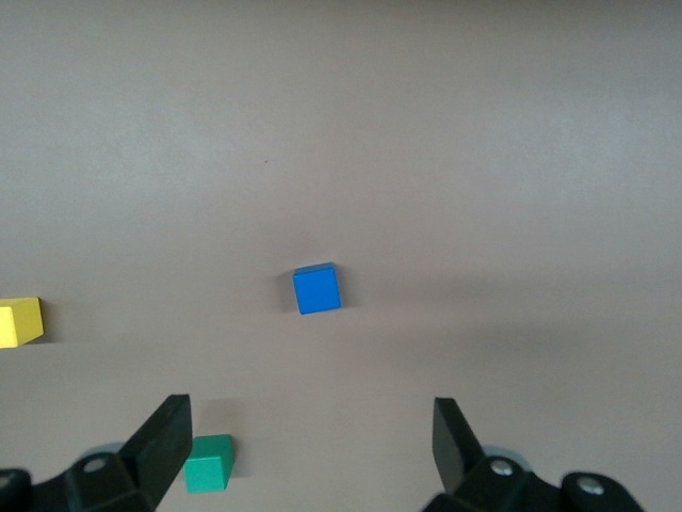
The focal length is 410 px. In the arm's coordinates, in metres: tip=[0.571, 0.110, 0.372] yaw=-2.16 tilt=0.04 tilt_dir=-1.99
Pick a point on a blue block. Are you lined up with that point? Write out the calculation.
Blue block: at (315, 285)
Where the gripper would land: (320, 278)
Gap right in the image ≈ -0.006 m
Gap up in the image ≈ -0.009 m
Image right, in the arm's axes = (cos(yaw), sin(yaw)) = (cos(-2.16), sin(-2.16)) = (-0.556, -0.831)
Image up, in the arm's axes = (-sin(yaw), cos(yaw)) = (0.831, -0.556)
Move = gap right × image right + gap up × image up = -0.006 × (-0.556, -0.831) + (-0.009) × (0.831, -0.556) = (-0.004, 0.010) m
Goal = tip + move = (0.571, 0.110) + (-0.004, 0.010) = (0.567, 0.120) m
Distance to move = √((-0.004)² + 0.010²) = 0.011 m
Lined up (within 0.02 m)? 0.011 < 0.02, so yes
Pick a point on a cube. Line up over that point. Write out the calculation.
Cube: at (209, 463)
Where the gripper would land: (320, 278)
Gap right in the image ≈ -0.144 m
Gap up in the image ≈ -0.237 m
Image right, in the arm's axes = (cos(yaw), sin(yaw)) = (cos(-2.16), sin(-2.16)) = (-0.556, -0.831)
Image up, in the arm's axes = (-sin(yaw), cos(yaw)) = (0.831, -0.556)
Move = gap right × image right + gap up × image up = -0.144 × (-0.556, -0.831) + (-0.237) × (0.831, -0.556) = (-0.117, 0.251) m
Goal = tip + move = (0.571, 0.110) + (-0.117, 0.251) = (0.454, 0.361) m
Distance to move = √((-0.117)² + 0.251²) = 0.277 m
Lined up before moving (within 0.02 m)? 0.277 ≥ 0.02, so no
